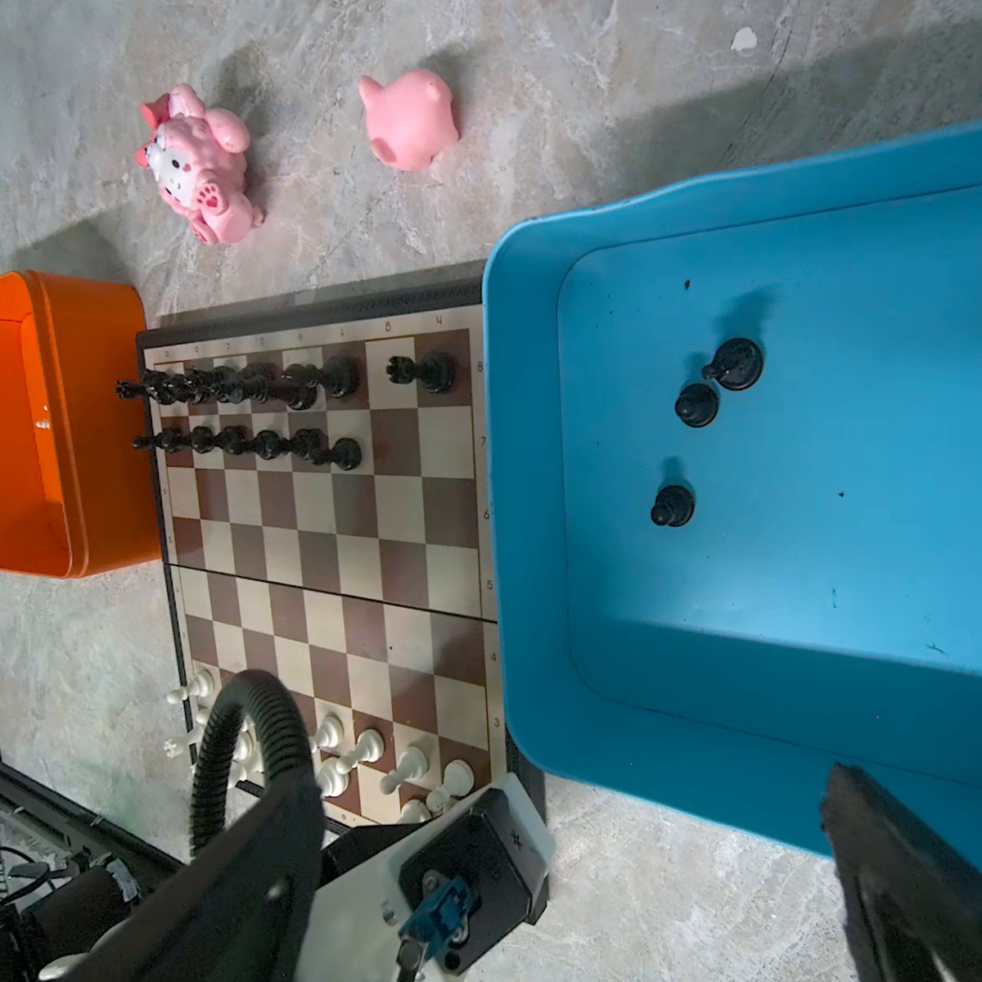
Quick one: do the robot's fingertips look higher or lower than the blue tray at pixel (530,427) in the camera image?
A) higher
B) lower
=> B) lower
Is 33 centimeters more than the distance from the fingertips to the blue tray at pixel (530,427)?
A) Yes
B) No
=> A) Yes
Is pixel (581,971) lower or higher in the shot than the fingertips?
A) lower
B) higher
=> A) lower
